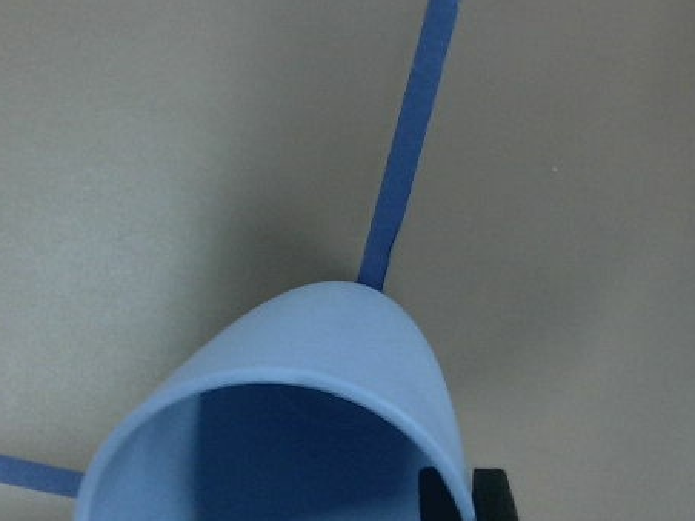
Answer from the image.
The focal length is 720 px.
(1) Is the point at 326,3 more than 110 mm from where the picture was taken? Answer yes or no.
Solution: Yes.
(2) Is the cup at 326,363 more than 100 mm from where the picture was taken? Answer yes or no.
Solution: Yes.
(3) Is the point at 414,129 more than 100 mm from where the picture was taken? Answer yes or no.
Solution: Yes.
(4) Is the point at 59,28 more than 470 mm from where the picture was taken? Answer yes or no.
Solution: No.
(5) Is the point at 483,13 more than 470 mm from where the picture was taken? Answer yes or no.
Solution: No.
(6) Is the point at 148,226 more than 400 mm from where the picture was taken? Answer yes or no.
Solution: No.
